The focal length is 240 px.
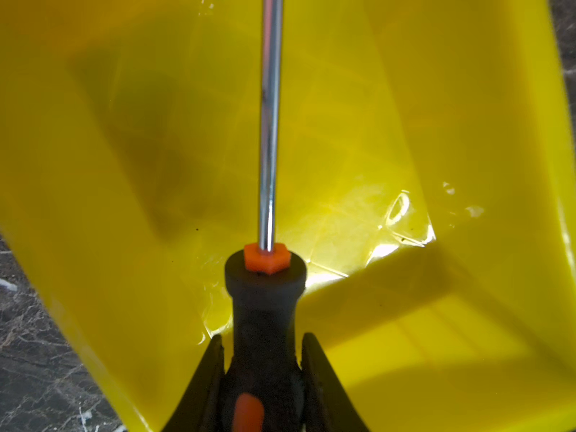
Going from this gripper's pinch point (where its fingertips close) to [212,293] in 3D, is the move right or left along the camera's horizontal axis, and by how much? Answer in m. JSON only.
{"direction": "left", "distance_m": 0.039}

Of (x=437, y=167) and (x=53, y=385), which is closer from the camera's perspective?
(x=437, y=167)

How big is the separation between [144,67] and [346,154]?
0.390 ft

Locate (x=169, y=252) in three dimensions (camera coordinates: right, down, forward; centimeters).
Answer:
(-7.3, 2.1, 14.2)

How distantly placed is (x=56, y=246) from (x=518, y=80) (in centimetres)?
15.4

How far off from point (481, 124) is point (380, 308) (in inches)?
4.34

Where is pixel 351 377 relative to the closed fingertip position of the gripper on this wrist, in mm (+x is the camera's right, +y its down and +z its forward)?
(43, 32, 41)

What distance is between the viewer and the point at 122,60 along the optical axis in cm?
11.9

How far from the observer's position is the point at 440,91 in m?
0.10

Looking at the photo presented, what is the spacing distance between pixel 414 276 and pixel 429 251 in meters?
0.02

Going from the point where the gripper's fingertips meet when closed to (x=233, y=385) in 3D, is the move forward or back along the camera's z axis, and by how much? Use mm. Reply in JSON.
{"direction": "back", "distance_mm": 26}

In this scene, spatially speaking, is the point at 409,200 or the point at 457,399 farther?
the point at 409,200

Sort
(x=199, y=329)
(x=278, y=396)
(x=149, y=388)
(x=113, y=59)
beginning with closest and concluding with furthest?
(x=278, y=396) → (x=149, y=388) → (x=113, y=59) → (x=199, y=329)

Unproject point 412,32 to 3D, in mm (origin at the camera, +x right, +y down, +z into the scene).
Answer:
(50, -70, 103)

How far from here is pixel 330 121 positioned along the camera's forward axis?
136 millimetres

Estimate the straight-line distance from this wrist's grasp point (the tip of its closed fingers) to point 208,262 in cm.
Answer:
6.9

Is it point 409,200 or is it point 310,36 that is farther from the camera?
point 409,200

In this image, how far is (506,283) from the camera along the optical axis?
0.11 m

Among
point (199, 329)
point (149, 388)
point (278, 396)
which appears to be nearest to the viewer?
point (278, 396)

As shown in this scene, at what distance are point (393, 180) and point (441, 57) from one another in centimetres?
6.3

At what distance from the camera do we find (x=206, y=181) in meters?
0.14

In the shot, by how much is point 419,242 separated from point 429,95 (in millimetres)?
81

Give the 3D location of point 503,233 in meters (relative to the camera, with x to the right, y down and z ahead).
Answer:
(0.083, 0.006, 0.103)

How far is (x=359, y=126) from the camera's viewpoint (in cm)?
13.8

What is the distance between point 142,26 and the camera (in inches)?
4.61

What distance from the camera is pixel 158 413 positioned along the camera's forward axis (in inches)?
3.76

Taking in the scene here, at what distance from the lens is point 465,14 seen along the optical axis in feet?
0.26
